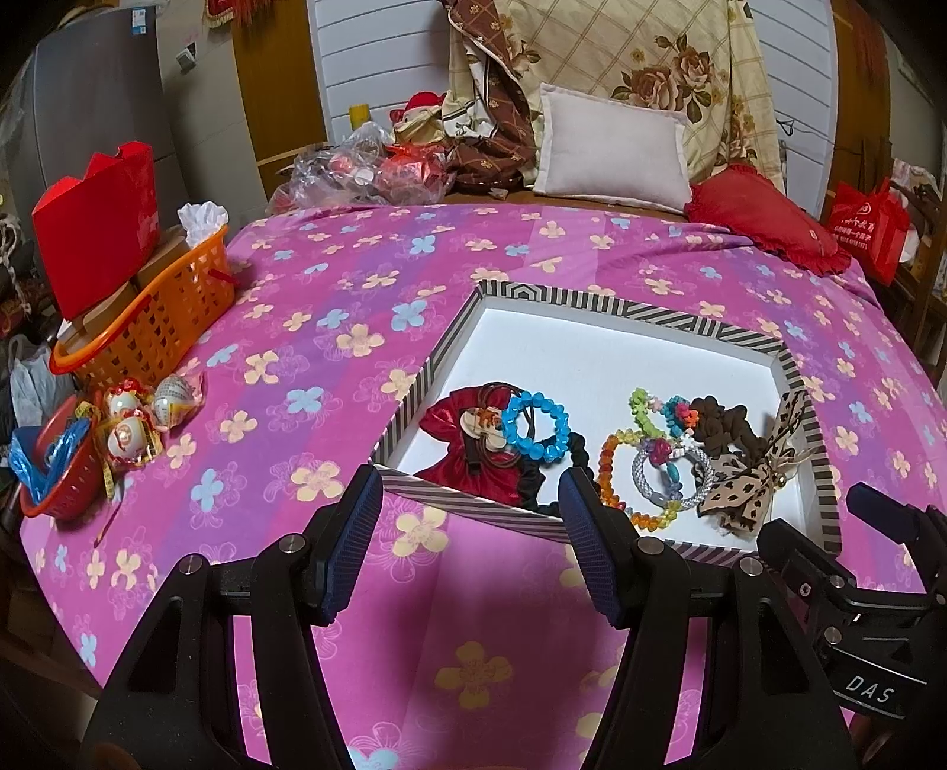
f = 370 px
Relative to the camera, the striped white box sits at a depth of 10.2 inches.
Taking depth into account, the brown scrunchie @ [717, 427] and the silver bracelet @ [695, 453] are 1.1 inches apart.
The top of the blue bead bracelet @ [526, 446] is 1.0 inches above the table.
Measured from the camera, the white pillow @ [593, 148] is 28.4 inches away.
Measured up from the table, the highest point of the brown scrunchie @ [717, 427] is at 1.2 inches.
